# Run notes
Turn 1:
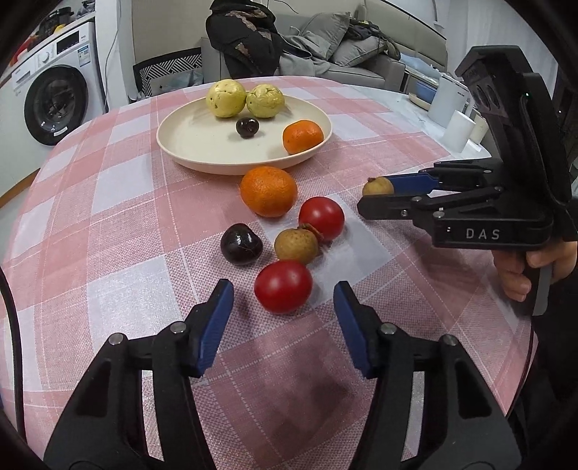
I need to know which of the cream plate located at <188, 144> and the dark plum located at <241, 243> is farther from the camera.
The cream plate.

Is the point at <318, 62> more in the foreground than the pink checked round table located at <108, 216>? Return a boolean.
False

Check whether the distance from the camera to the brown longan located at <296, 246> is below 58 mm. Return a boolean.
False

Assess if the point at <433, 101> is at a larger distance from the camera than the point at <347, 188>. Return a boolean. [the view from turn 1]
True

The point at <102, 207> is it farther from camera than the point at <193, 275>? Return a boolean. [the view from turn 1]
True

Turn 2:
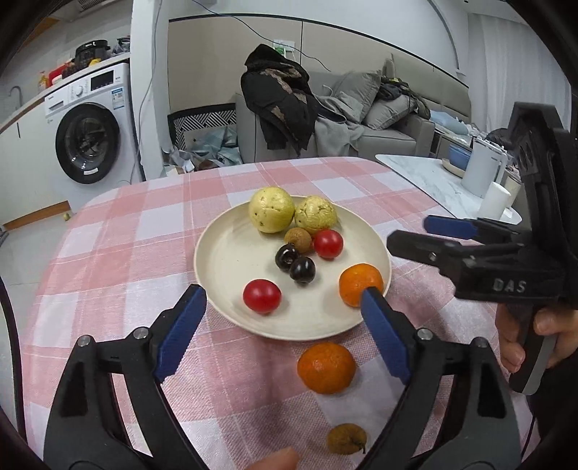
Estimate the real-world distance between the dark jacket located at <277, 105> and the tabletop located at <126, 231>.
839 mm.

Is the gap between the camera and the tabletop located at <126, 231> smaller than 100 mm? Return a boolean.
False

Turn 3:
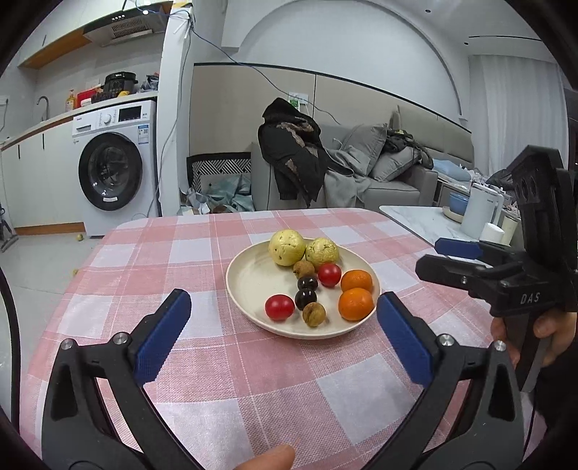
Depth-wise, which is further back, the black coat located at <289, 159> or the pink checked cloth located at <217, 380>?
The black coat.

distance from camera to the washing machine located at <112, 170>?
1208 mm.

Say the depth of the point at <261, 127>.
1181 mm.

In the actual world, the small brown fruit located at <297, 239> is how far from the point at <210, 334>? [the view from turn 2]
125 mm.

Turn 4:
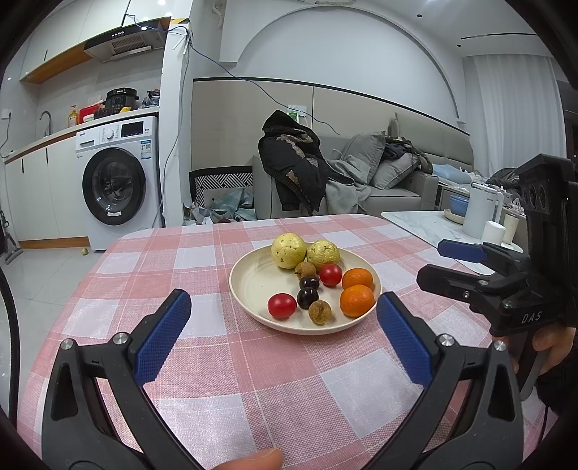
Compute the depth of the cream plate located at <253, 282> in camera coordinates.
299 mm.

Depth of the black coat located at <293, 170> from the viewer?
1065 mm.

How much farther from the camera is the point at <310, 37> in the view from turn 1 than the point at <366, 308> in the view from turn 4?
841 mm.

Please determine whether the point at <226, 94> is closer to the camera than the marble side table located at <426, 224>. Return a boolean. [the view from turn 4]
False

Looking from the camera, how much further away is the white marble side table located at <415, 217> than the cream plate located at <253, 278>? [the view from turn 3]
593 mm.

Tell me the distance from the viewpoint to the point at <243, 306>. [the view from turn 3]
241 mm.

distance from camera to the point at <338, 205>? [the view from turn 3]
1267 mm.

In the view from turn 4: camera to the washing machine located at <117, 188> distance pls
1277 mm.

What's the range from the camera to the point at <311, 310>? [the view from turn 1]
125 mm.

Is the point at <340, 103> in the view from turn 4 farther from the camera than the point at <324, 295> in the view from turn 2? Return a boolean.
True

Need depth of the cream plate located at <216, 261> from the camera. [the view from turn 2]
222 mm.

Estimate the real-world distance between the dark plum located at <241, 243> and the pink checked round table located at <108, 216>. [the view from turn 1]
136 mm.

